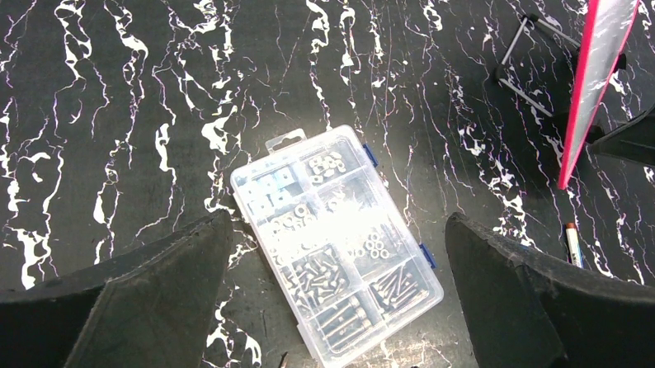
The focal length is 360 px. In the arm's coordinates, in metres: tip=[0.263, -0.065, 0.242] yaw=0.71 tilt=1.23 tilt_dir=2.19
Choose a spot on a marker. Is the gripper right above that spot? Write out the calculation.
Marker: at (572, 232)
Where the gripper would land: (288, 259)
Offset right in the picture ≈ 0.353 m
Offset up in the picture ≈ 0.044 m
Picture right, in the arm's axes = (cos(yaw), sin(yaw)) = (cos(0.71), sin(0.71)) = (0.758, 0.652)
Picture up, in the arm's axes = (-sin(yaw), cos(yaw)) = (-0.652, 0.758)
Move = offset right · picture right + offset up · picture up = 0.353 · (0.758, 0.652) + 0.044 · (-0.652, 0.758) = (0.239, 0.264) m
New position = tip + move = (0.263, -0.065) + (0.239, 0.264) = (0.502, 0.199) m
Distance to move = √(0.239² + 0.264²) = 0.356 m
Lined up (within 0.02 m)? 0.356 ≥ 0.02, so no
